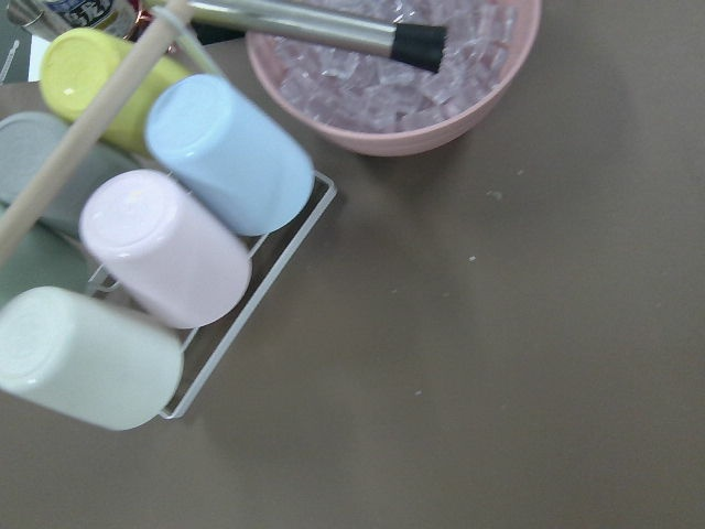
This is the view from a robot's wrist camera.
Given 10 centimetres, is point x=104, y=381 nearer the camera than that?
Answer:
No.
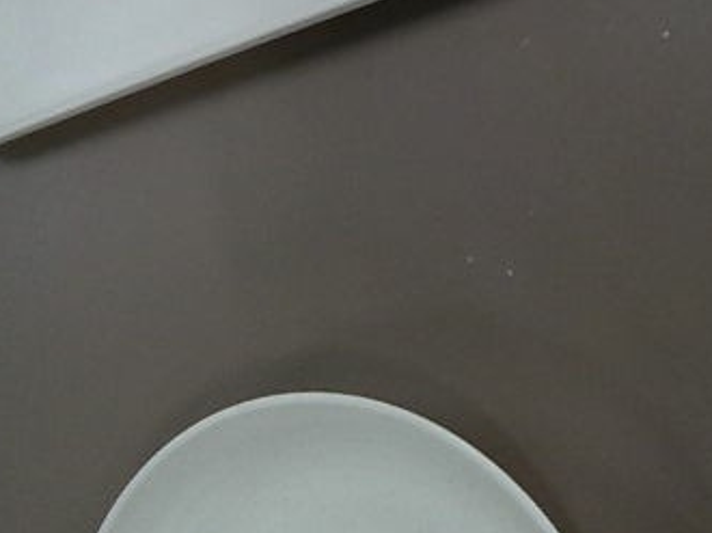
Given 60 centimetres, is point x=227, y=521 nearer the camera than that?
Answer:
Yes.
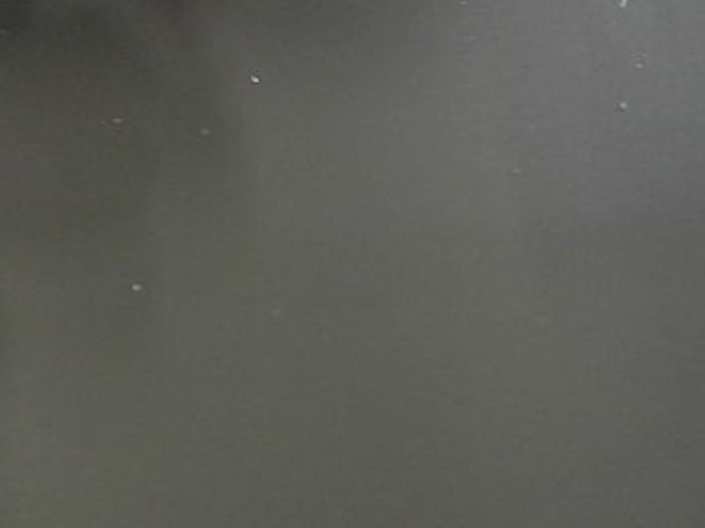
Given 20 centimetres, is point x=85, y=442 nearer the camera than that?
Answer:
No.
